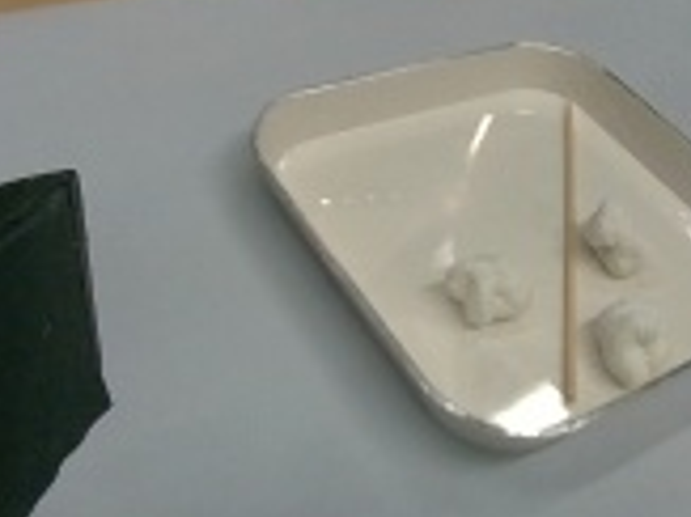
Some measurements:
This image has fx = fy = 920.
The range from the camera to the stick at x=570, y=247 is 30.4 centimeters.
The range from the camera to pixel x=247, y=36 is 37.1 centimeters.
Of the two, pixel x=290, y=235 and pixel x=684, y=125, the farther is pixel x=684, y=125.
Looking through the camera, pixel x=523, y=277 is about 28.9 centimeters away.
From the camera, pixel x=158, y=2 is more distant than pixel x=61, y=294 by 29.2 centimeters.
